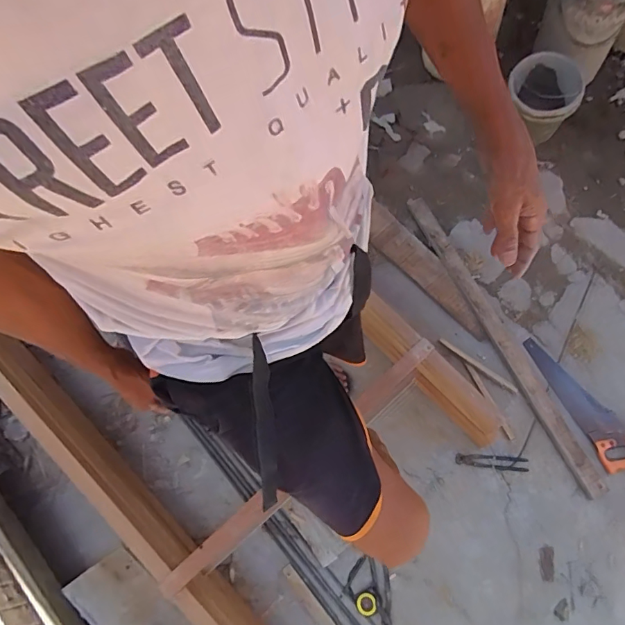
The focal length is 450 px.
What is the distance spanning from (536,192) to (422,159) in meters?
1.23

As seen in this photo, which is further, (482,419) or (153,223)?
(482,419)

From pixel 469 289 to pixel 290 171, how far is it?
4.043 feet

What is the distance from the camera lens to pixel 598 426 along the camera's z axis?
3.875 feet

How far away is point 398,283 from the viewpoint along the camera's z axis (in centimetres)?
148.5

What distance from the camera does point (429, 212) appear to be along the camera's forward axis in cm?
154.4

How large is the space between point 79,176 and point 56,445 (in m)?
1.16

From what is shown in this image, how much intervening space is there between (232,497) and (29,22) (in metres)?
1.29

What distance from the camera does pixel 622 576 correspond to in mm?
1025

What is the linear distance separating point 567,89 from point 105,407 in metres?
1.79

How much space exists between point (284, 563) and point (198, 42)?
1285 mm

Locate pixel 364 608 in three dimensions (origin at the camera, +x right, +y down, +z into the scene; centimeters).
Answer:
(13.8, 79.3, 109.0)

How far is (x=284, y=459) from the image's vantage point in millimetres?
548

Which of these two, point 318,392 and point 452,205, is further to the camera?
point 452,205

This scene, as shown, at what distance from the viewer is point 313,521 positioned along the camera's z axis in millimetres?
1215

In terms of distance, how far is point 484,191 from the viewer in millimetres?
1551

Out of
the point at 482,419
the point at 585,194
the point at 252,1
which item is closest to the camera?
the point at 252,1

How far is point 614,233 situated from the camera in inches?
56.86

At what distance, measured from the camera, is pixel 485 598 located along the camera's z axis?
106.5cm

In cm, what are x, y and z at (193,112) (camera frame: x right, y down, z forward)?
(-5.1, -8.9, 24.6)

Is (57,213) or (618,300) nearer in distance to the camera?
(57,213)

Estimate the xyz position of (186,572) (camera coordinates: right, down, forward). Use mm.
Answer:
(-280, 597, 1010)

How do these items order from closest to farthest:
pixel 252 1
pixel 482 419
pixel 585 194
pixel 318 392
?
pixel 252 1, pixel 318 392, pixel 482 419, pixel 585 194
